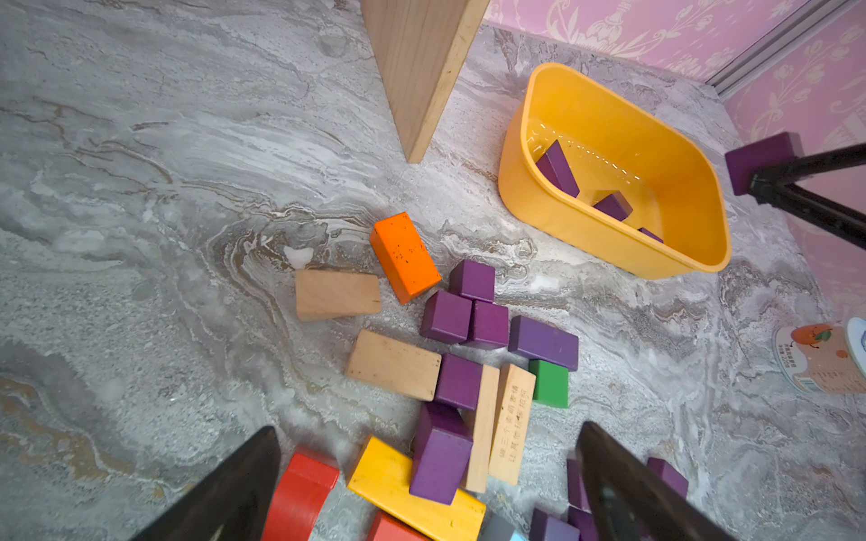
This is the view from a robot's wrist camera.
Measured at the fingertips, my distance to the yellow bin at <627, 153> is 410 mm.
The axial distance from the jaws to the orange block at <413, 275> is 138 mm.
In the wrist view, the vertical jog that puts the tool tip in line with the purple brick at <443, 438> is 88 mm down.
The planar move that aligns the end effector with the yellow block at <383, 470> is 29 mm to the left and 107 mm down.
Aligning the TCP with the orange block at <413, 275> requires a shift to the left.
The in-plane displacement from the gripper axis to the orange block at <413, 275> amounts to 12 mm to the left and 21 mm down.
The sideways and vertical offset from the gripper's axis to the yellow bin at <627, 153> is 243 mm to the right and 35 mm up.
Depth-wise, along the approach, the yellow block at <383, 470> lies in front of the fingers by 55 mm.
